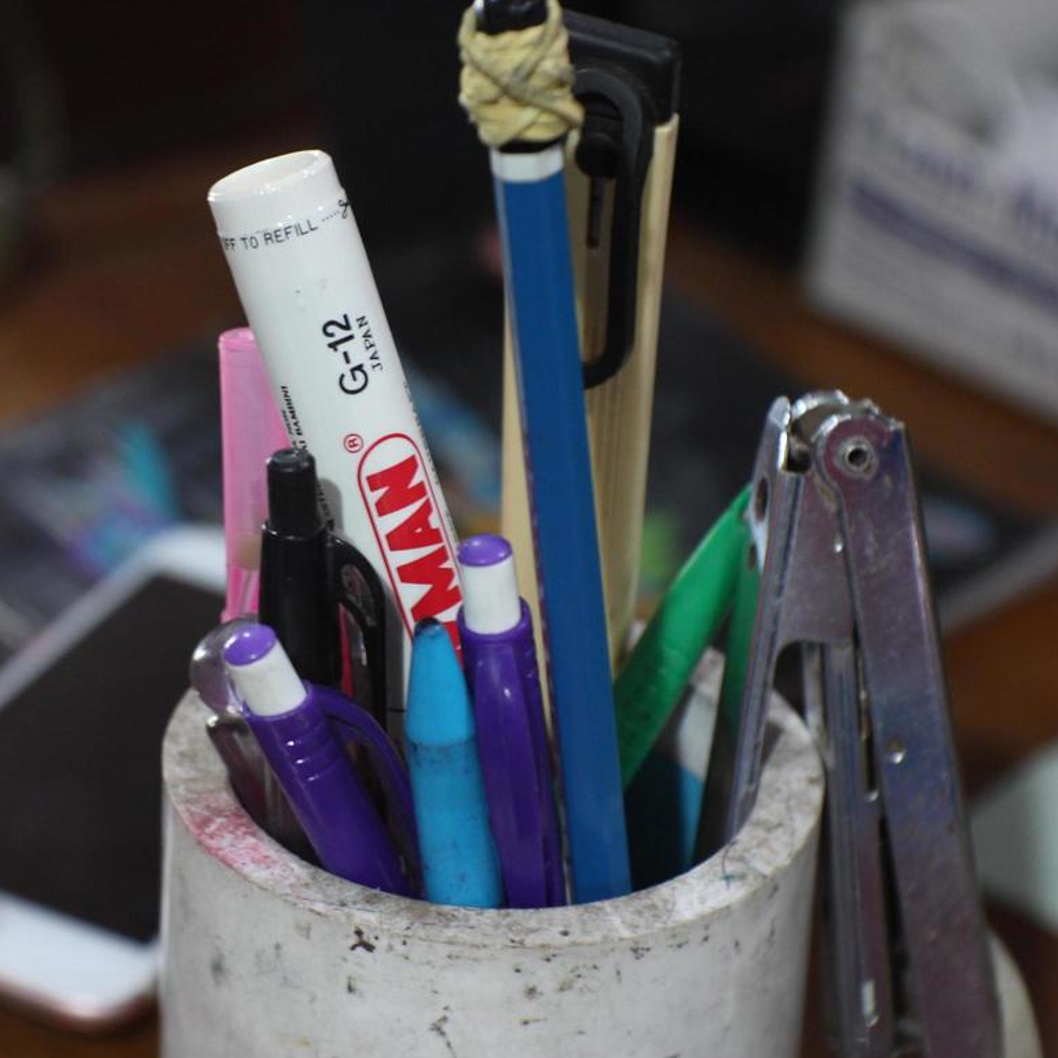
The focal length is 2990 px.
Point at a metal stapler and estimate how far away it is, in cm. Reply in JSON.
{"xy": [875, 757], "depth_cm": 43.8}
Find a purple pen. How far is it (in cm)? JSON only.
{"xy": [512, 725], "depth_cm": 40.0}
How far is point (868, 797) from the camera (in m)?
0.440
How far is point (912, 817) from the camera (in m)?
0.441
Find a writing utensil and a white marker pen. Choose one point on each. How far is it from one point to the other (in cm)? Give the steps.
Writing utensil: pixel (556, 412), depth ~ 38.6 cm
White marker pen: pixel (340, 377), depth ~ 39.8 cm
Difference across the image ~ 2.8 cm
Depth difference = 39.8 - 38.6 = 1.2 cm
Straight-line distance = sqrt(difference across the image**2 + depth difference**2) = sqrt(2.8**2 + 1.2**2) = 3.0 cm
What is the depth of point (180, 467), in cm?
73.3
